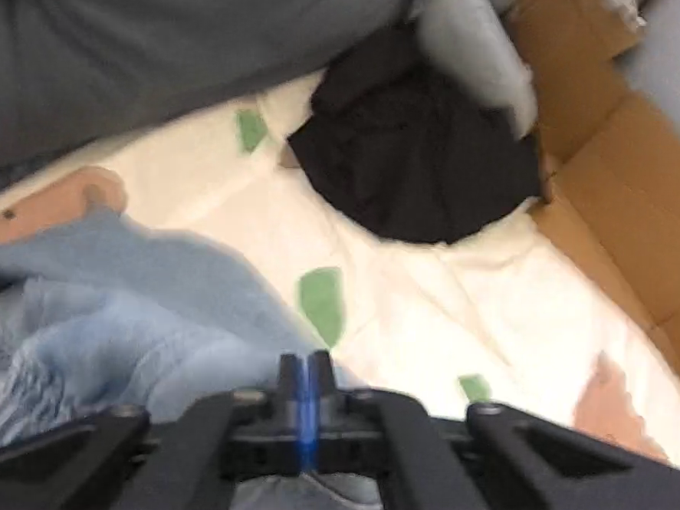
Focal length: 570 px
[request] Measure the width of the black garment @ 396,146 from the image. (Unit: millimeters)
[reply] 230 millimeters.
